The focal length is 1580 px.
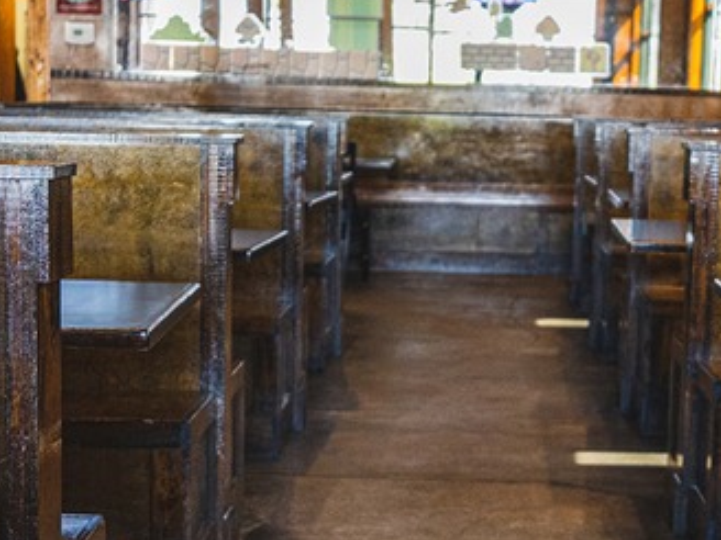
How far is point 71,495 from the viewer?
355cm

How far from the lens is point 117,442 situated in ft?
11.4

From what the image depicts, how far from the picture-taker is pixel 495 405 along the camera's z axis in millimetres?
6076

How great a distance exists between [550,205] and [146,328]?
809cm

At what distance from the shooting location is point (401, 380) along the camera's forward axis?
659 cm

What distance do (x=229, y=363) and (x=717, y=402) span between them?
1.21 meters

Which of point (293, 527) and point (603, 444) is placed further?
point (603, 444)

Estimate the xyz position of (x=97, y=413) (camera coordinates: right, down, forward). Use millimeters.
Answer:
(-582, 321, 3560)

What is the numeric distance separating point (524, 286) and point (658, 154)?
414 cm

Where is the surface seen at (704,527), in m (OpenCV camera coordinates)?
(0.87, 0.66, 3.95)

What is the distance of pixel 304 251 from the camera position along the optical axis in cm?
618

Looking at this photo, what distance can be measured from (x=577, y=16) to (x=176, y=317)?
30.5 ft

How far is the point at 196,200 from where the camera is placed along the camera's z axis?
371 centimetres

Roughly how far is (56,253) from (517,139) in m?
9.03

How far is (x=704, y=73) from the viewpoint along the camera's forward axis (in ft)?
37.8

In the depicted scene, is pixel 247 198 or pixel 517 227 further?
pixel 517 227

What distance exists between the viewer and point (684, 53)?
1163 cm

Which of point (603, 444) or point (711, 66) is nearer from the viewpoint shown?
point (603, 444)

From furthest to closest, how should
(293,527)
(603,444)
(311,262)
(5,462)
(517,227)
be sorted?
(517,227)
(311,262)
(603,444)
(293,527)
(5,462)

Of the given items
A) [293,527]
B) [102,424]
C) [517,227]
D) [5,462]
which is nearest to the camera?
[5,462]

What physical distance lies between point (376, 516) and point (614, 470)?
38.0 inches

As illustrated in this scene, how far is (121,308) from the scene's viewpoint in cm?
311

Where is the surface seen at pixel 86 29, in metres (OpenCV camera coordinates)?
(-1.98, -1.75, 11.74)
